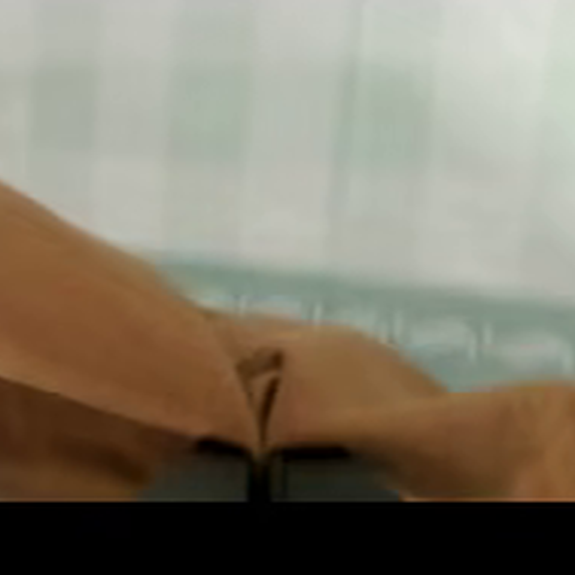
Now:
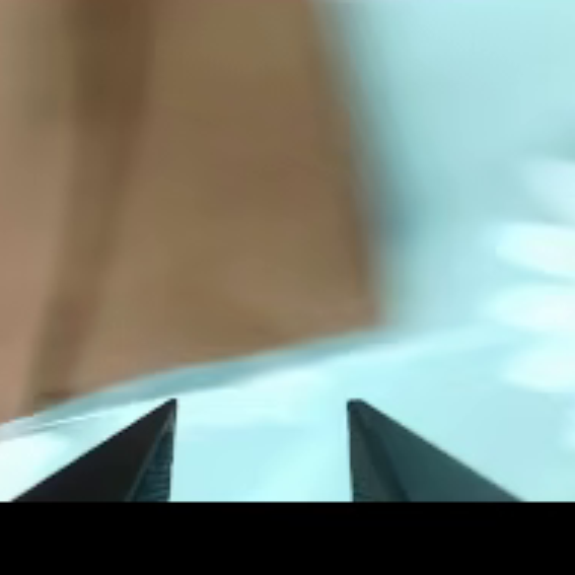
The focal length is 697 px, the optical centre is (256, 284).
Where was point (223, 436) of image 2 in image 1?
out of view
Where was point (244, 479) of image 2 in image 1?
out of view
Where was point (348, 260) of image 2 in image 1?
out of view
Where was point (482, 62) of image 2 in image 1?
out of view
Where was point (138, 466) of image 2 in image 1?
on the gripper
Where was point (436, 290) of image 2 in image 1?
out of view
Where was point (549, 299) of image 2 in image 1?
out of view
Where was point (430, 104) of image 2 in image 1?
out of view
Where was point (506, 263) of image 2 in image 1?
out of view
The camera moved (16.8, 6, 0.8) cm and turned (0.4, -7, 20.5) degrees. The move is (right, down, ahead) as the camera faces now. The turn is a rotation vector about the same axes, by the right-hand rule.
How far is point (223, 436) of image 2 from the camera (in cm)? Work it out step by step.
In image 1: out of view, so can't triangulate
Depth ≈ 28.9 cm
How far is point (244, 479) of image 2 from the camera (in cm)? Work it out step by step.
In image 1: out of view, so can't triangulate
Depth ≈ 29.0 cm
